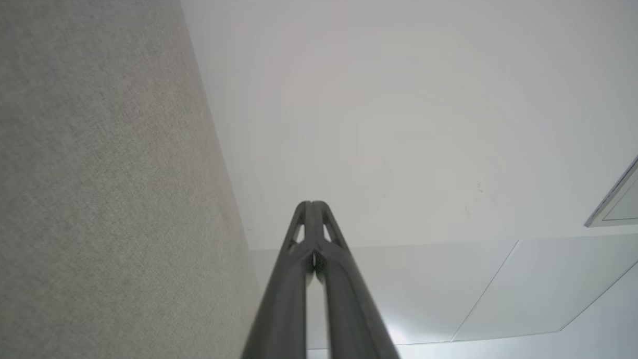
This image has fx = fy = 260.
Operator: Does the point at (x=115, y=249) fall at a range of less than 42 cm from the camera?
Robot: Yes.
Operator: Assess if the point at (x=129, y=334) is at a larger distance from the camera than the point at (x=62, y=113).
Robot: Yes.
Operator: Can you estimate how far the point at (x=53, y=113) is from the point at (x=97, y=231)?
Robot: Close to 7.6 cm.
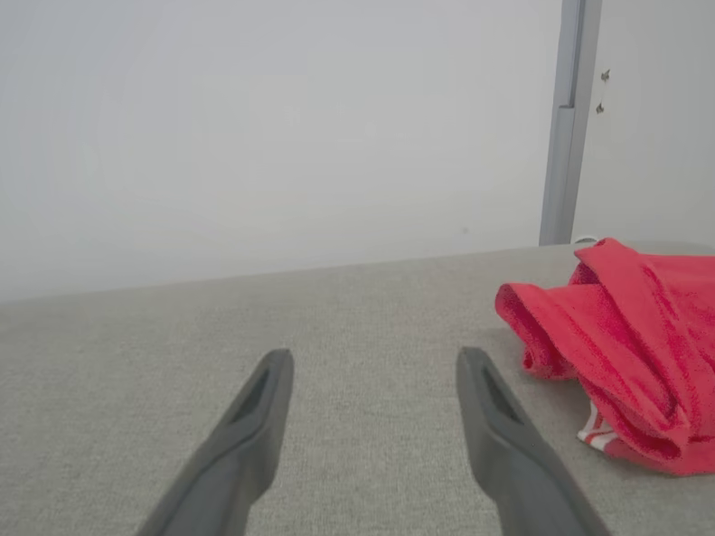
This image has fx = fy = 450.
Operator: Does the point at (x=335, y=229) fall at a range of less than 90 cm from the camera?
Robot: Yes.
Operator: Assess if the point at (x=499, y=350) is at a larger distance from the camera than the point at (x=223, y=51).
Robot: No.
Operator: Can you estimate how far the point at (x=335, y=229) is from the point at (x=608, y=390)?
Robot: Close to 46.6 cm.
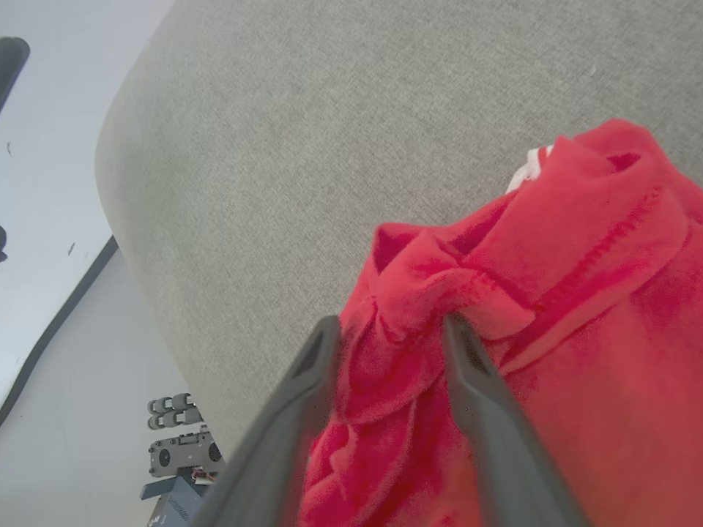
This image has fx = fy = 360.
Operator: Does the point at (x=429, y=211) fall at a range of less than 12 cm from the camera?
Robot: No.
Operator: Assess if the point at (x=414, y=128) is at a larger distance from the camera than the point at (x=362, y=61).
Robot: No.
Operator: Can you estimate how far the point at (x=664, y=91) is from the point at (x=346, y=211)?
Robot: Close to 14.5 cm.
